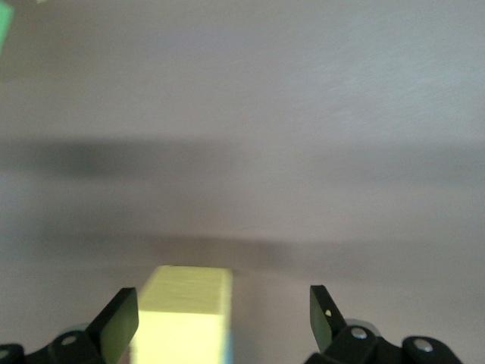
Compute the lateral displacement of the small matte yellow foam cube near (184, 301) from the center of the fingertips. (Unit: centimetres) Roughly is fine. Best guess: 3 centimetres left.
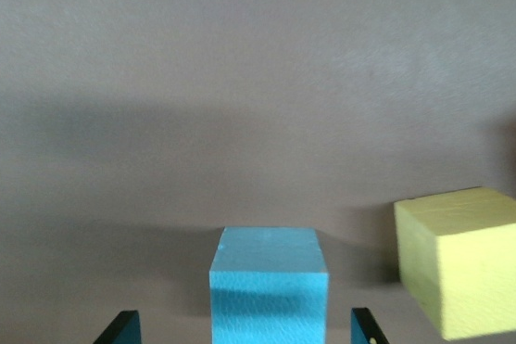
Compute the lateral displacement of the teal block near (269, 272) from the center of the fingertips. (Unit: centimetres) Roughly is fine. Best guess: 1 centimetre right.
